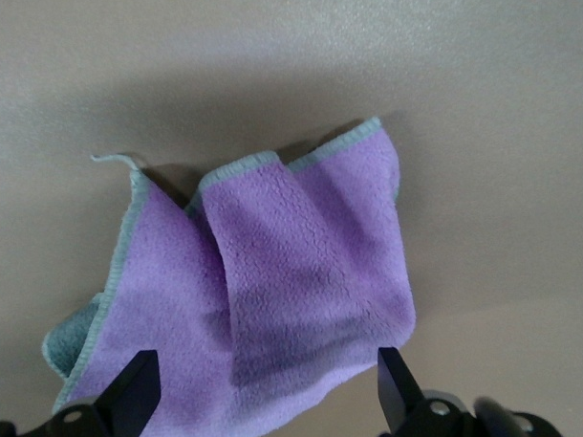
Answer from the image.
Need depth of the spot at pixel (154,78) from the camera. 15.5 centimetres
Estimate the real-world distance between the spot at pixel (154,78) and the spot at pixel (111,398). 12.2 centimetres
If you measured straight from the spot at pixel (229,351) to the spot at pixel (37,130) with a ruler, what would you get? 13.1 centimetres
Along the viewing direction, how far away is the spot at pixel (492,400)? 19.8 centimetres
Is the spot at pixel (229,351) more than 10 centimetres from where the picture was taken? Yes
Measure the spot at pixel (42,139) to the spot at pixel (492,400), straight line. 26.0 centimetres
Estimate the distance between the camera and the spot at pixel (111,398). 11.5 centimetres
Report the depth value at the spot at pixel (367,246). 16.4 centimetres
